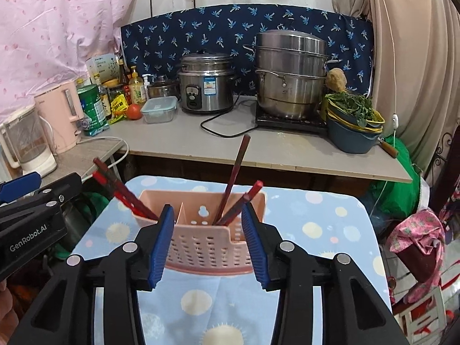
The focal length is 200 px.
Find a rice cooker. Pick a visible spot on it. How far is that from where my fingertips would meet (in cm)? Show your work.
Where the fingertips would meet: pixel (209, 215), depth ~ 12.9 cm
Rice cooker: pixel (207, 77), depth ~ 73.7 cm
Forward = object depth - fingertip depth = 73.7 - 12.9 = 60.8 cm
Right of the fingertips ~ -0.3 cm
Down from the fingertips ~ -37.0 cm
Straight-line distance = sqrt(forward**2 + right**2 + down**2) = sqrt(60.8**2 + (-0.3)**2 + (-37.0)**2) = 71.2 cm
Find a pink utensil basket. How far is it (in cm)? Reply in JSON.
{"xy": [202, 247], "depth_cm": 26.2}
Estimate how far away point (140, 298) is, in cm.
26.7
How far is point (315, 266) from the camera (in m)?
0.065
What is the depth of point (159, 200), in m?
0.306
